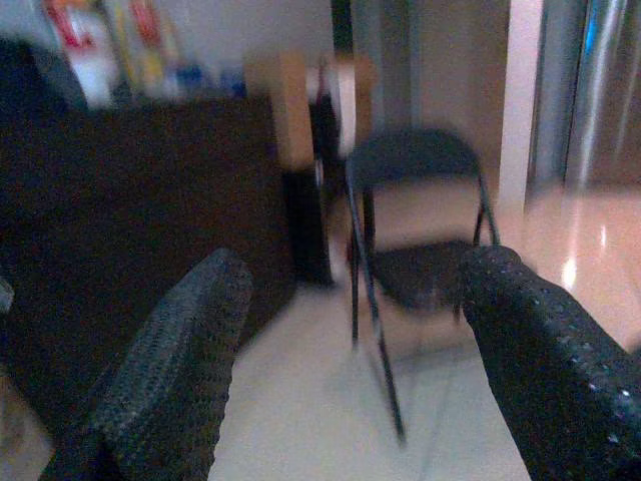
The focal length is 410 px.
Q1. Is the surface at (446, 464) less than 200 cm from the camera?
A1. yes

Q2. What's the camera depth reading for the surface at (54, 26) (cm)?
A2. approximately 99.9 cm

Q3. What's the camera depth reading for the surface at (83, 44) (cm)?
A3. approximately 104.8 cm

